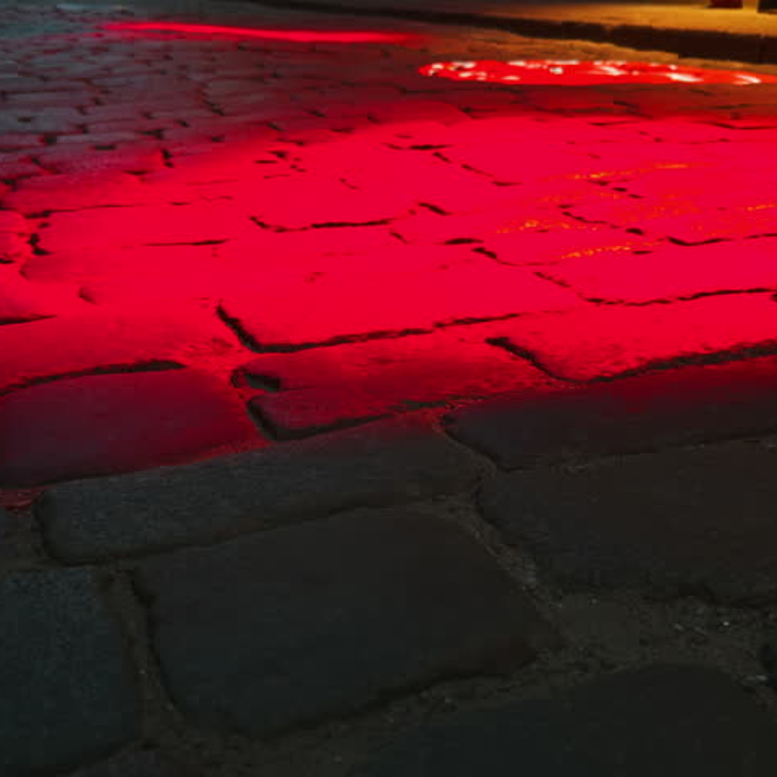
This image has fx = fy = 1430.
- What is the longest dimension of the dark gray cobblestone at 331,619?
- 7.1 in
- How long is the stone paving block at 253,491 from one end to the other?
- 9.5 in
